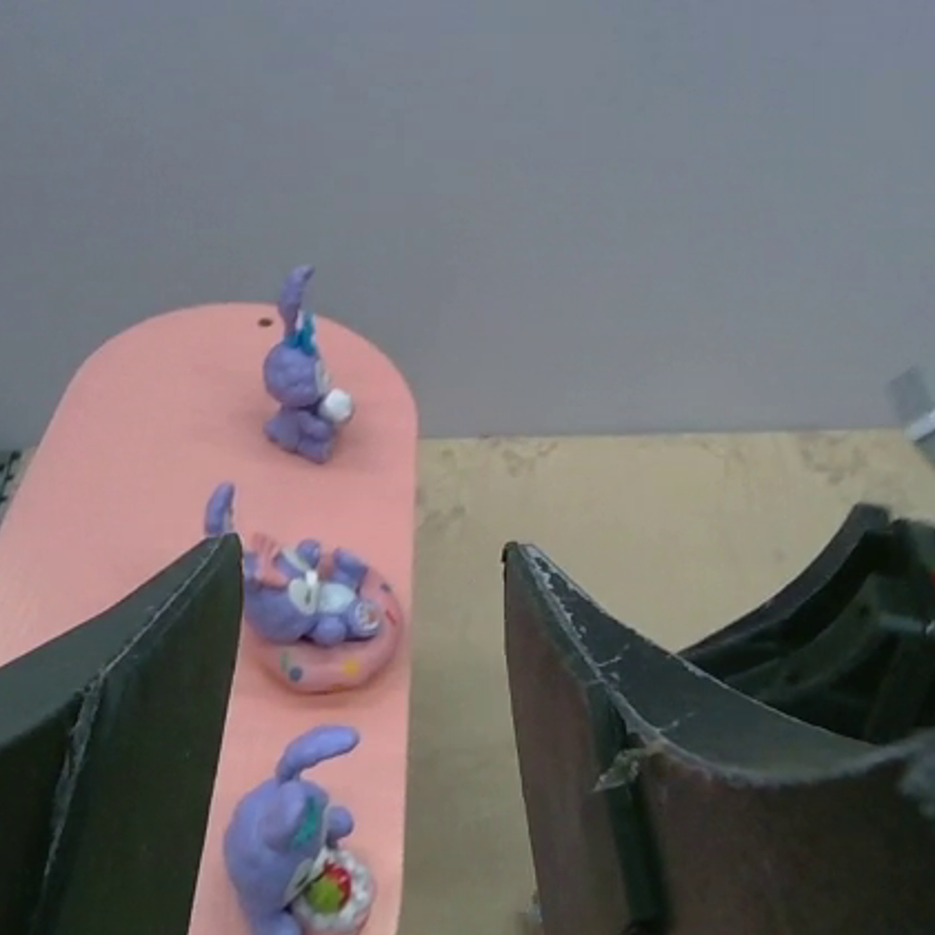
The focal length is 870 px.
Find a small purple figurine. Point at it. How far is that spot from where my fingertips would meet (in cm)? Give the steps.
Where the fingertips would meet: at (370, 556), depth ≈ 14.8 cm
Small purple figurine: at (312, 411), depth ≈ 40.8 cm
Forward = object depth − fingertip depth = 40.8 − 14.8 = 26.0 cm
Right of the fingertips ≈ -4.2 cm
Down from the fingertips ≈ -2.5 cm
Distance = √(forward² + right² + down²) = √(26.0² + (-4.2)² + (-2.5)²) = 26.5 cm
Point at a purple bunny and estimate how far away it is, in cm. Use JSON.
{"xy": [283, 833], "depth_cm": 23.5}
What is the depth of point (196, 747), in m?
0.114
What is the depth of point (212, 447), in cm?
41.9
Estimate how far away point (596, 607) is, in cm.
11.0
